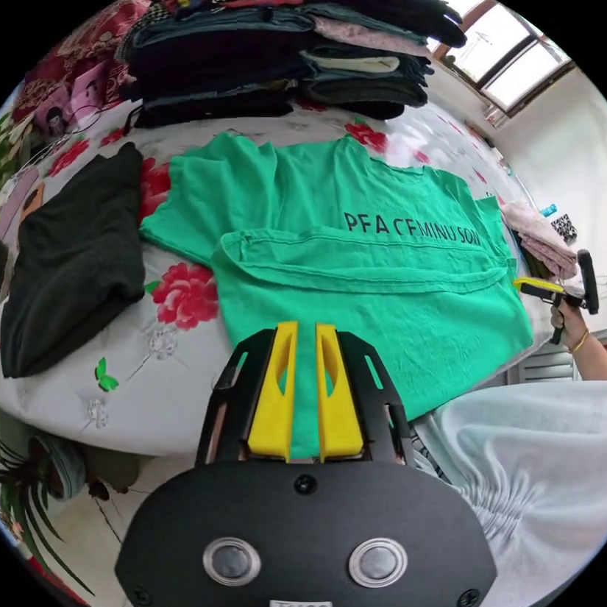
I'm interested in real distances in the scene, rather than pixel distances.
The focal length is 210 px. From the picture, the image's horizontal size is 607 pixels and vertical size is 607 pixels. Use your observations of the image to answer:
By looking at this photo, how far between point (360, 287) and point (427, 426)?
22.8 cm

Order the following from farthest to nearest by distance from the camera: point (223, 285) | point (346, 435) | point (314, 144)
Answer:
point (314, 144), point (223, 285), point (346, 435)

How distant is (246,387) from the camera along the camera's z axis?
77 mm

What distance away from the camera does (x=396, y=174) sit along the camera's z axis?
1.336 feet

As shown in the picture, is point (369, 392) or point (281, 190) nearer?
point (369, 392)

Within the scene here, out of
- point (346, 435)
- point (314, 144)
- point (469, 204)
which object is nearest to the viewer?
point (346, 435)

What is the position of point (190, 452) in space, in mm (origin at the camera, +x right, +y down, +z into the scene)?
(-139, 176, 187)

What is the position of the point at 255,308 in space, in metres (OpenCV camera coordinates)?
(-0.054, 0.005, 0.232)

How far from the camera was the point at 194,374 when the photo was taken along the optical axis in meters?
0.202

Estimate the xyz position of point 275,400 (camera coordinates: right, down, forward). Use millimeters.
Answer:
(-11, 37, 73)

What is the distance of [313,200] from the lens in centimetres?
31.3

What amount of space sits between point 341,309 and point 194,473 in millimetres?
236

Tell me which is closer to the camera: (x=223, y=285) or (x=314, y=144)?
(x=223, y=285)

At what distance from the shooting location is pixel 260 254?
249mm

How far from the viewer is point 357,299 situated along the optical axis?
27.1cm

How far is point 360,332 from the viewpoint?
0.255 m

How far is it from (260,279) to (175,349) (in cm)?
12.7

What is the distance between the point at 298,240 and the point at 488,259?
499mm

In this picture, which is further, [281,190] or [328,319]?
[281,190]

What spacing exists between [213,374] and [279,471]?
189 millimetres

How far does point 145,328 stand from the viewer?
204 mm

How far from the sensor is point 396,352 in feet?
0.837

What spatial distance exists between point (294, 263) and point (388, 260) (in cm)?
15.6
